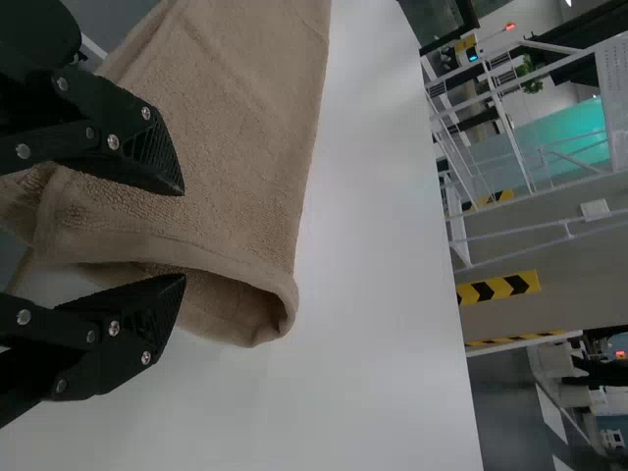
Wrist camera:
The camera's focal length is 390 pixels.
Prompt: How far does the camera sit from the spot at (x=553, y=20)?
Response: approximately 726.1 centimetres

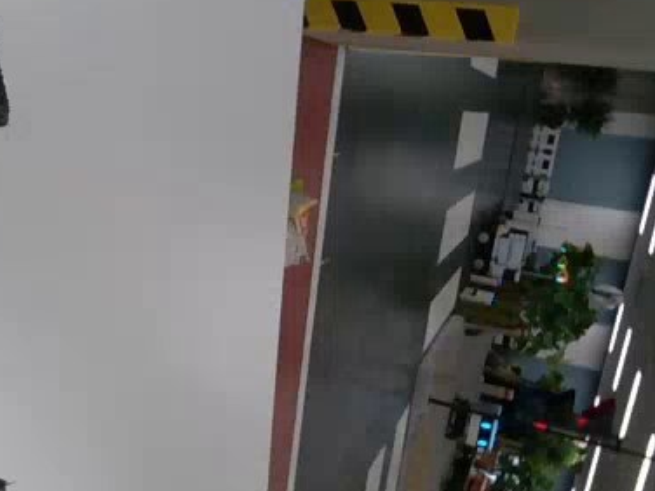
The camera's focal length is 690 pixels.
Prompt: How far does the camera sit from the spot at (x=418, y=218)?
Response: approximately 557.1 centimetres

